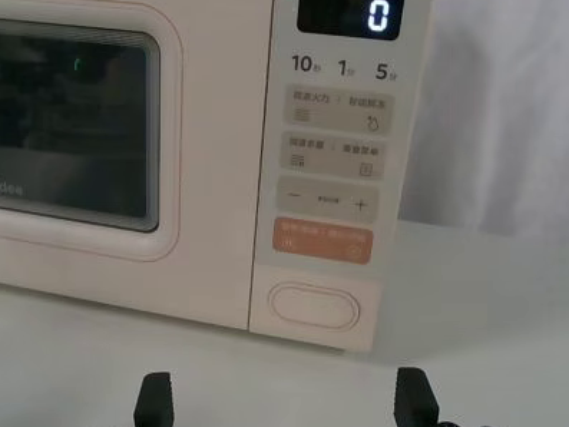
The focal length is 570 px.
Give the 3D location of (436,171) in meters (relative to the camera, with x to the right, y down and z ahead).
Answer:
(0.177, -0.050, 0.668)

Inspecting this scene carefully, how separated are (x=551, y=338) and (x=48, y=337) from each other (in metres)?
0.359

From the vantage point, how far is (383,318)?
431 millimetres

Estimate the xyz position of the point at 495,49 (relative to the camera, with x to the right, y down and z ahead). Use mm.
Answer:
(225, -176, 608)

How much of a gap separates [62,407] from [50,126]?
0.170m

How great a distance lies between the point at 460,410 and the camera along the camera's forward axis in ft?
1.149

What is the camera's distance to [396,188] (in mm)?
321

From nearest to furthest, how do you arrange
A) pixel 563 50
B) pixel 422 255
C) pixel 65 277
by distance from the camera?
pixel 65 277 < pixel 422 255 < pixel 563 50

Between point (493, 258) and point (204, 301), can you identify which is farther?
point (493, 258)

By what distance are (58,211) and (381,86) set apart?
226 millimetres

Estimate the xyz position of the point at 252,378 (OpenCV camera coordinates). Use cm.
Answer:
(-2.0, 10.3, 35.4)

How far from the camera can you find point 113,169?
0.354m

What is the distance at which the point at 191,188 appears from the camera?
34.3 cm

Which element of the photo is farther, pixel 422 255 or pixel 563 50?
pixel 563 50

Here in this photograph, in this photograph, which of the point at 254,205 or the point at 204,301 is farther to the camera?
the point at 204,301

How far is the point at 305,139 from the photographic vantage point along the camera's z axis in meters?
0.318

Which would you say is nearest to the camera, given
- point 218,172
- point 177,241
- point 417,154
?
point 218,172

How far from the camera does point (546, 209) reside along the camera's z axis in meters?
0.663

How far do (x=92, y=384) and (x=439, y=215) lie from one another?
474mm

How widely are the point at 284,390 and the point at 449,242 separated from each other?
0.906 ft

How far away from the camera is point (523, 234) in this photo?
67.7cm

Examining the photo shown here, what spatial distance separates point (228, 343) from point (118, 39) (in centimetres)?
20.7

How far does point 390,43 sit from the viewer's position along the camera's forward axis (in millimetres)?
291
